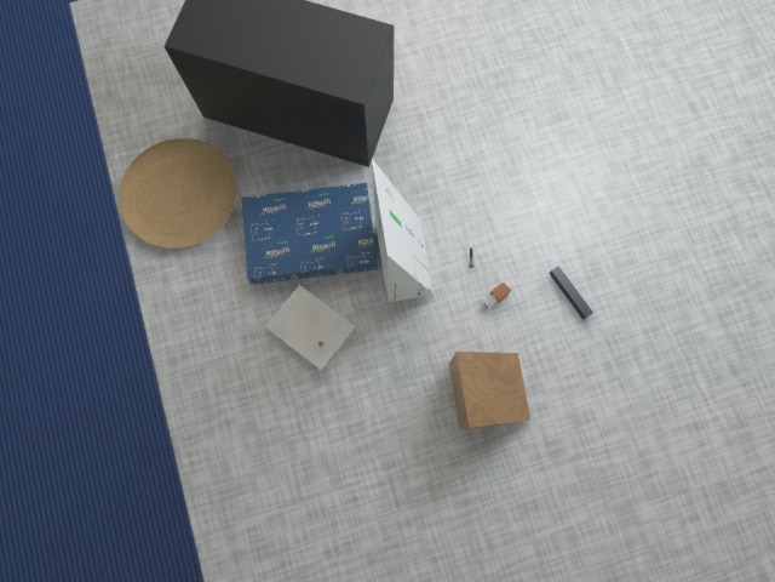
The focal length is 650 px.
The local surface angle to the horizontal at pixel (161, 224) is 0 degrees.
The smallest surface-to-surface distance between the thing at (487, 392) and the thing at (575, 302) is 9 cm.
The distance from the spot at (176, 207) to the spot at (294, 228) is 16 cm.
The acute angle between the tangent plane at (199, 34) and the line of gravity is 90 degrees.
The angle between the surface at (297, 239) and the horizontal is 0 degrees.
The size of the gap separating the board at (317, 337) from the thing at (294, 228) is 1 cm.
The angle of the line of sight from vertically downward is 14 degrees.
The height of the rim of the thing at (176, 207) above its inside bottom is 1 cm.
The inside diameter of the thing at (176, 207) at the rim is 14 cm.
